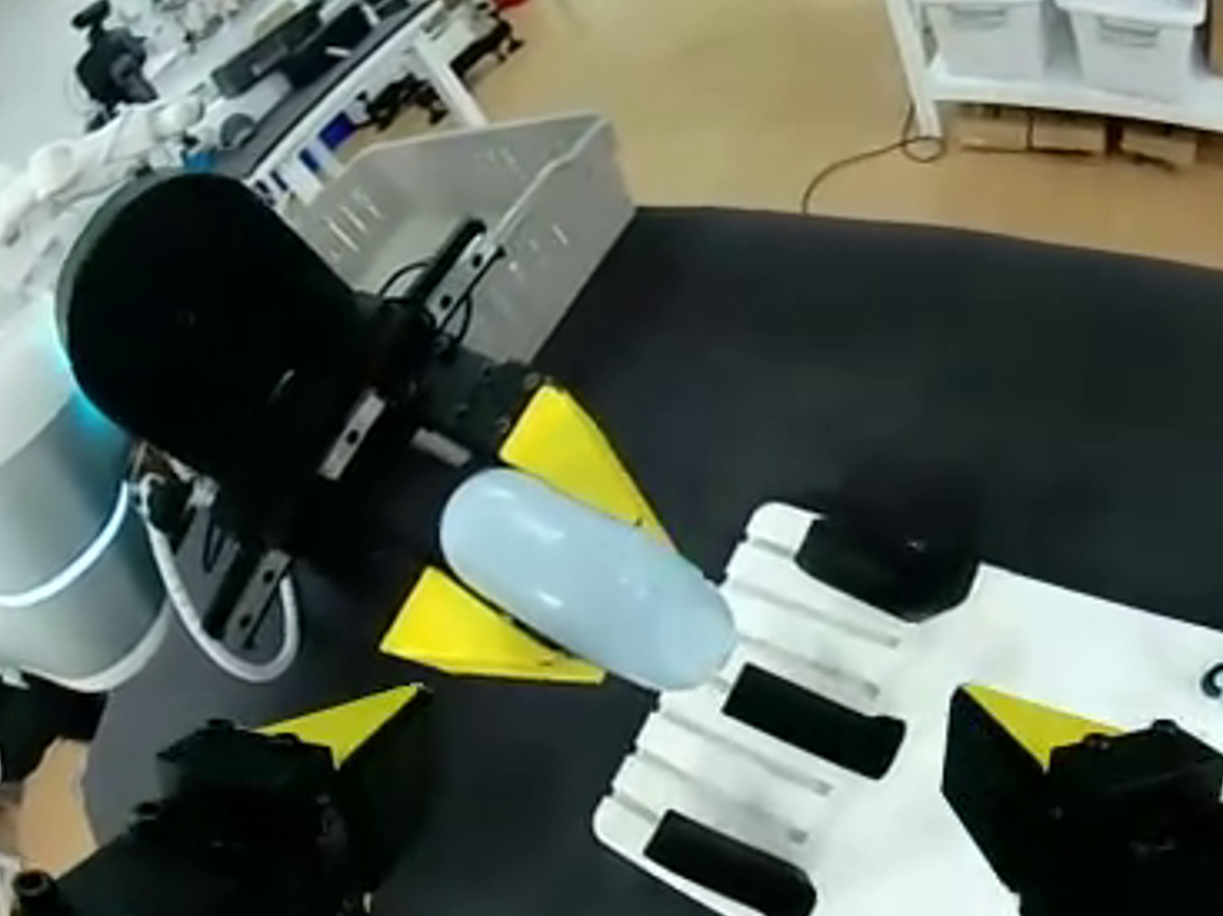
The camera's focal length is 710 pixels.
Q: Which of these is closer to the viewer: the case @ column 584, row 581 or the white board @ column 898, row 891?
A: the case
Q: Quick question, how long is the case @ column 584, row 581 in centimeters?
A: Approximately 5.4 cm.
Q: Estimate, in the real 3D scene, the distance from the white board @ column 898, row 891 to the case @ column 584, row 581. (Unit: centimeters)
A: About 17.7 cm.
